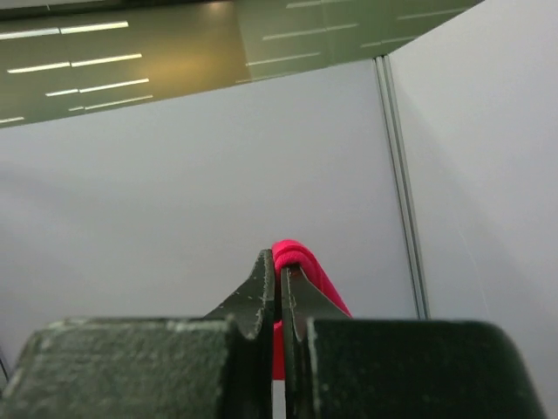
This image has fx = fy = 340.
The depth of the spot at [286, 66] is 80.3 inches.
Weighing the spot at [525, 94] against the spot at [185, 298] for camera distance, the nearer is the spot at [525, 94].
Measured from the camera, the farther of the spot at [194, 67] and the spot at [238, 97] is the spot at [194, 67].
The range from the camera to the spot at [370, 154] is 35.6 inches.
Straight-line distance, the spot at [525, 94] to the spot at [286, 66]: 65.6 inches.
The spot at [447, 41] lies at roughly 26.9 inches from the camera.
